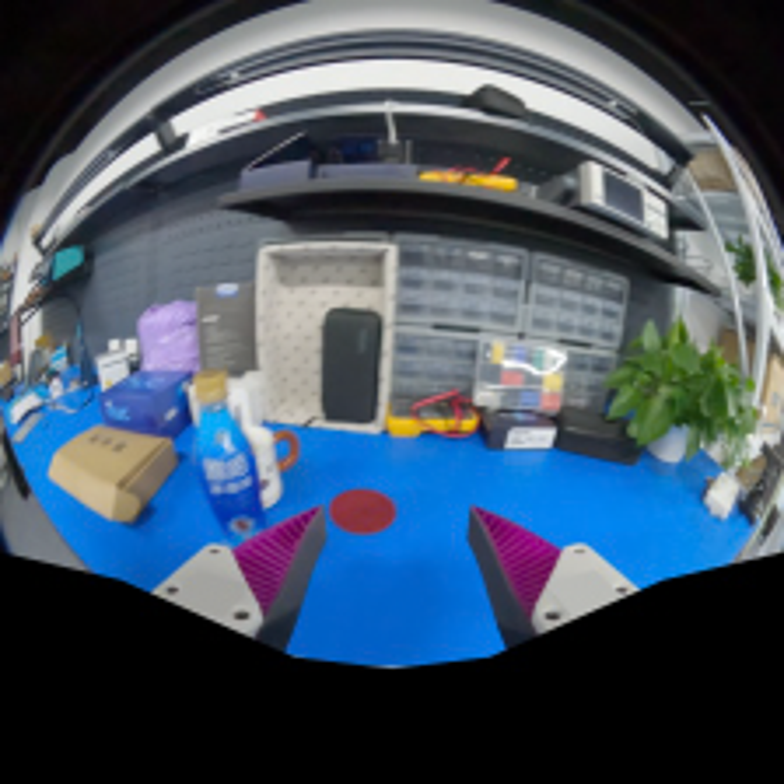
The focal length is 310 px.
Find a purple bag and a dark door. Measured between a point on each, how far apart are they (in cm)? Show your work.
Purple bag: at (166, 341), depth ≈ 55.6 cm
Dark door: at (351, 365), depth ≈ 54.3 cm
Difference in the image plane ≈ 45.8 cm
Depth difference = 55.6 − 54.3 = 1.3 cm
Total distance = √(difference in the image plane² + depth difference²) = √(45.8² + 1.3²) = 45.8 cm
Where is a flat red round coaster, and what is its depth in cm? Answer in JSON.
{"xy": [365, 512], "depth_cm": 38.3}
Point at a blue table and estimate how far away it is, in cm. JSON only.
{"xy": [491, 474], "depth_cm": 48.1}
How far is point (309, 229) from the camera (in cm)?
70.6
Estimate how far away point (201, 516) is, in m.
0.33
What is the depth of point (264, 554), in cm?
9.5
